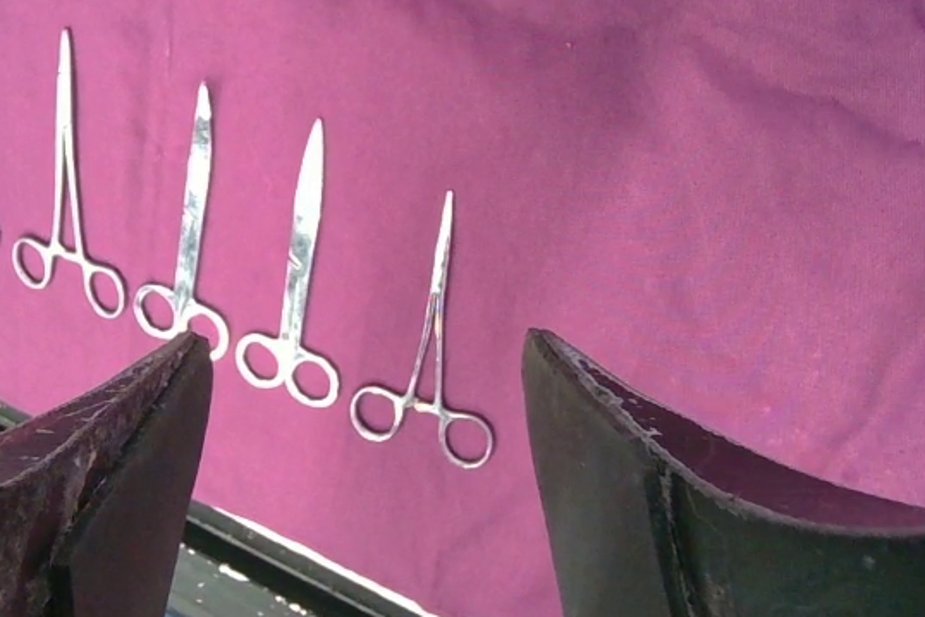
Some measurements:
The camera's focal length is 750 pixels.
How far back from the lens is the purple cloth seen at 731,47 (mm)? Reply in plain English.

That's 233 mm.

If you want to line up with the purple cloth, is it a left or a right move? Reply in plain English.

Right, that's it.

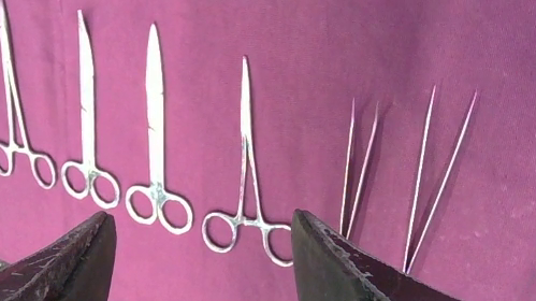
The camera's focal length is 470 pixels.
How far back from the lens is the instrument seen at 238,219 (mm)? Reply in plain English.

That's 288 mm.

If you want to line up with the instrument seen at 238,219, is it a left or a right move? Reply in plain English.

Right, that's it.

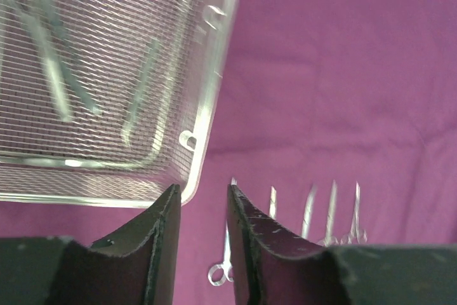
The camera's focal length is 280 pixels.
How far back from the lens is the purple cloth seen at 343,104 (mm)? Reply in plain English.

That's 412 mm.

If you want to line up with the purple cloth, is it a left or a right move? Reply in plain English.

Right, that's it.

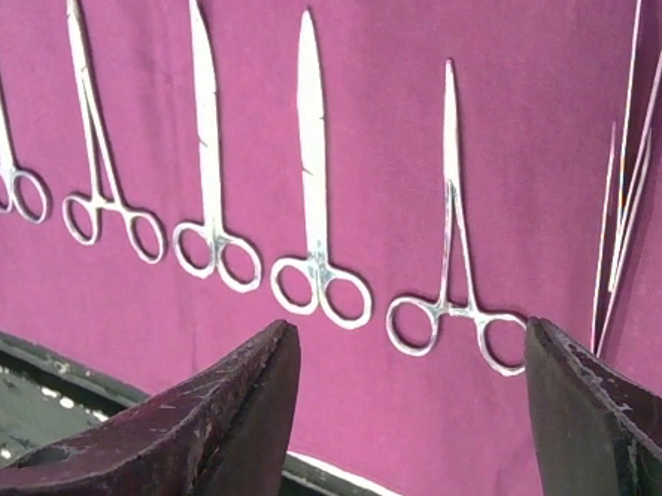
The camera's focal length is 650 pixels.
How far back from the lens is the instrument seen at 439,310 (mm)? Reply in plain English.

That's 268 mm.

